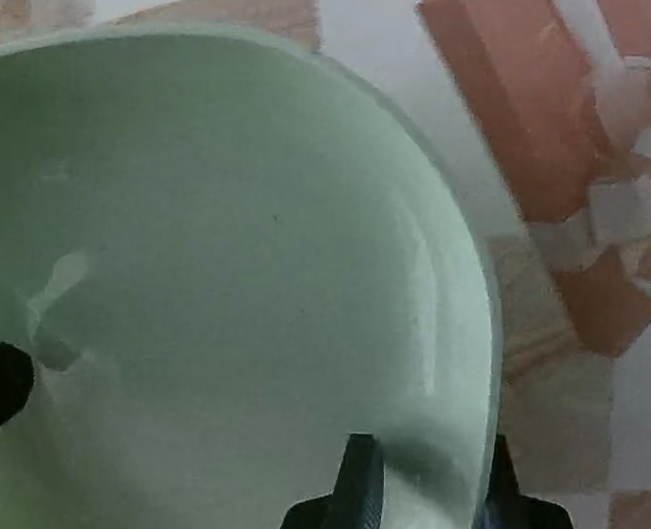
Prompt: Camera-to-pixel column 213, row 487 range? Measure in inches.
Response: 6.8 inches.

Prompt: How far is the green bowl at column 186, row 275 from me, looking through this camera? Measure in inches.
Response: 6.2 inches.

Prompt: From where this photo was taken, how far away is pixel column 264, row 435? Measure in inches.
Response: 6.4 inches.

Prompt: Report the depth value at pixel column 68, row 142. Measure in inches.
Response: 5.8 inches.

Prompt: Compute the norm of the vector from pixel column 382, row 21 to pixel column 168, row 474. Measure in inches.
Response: 6.0 inches.

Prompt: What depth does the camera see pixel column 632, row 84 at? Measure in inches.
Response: 5.9 inches.

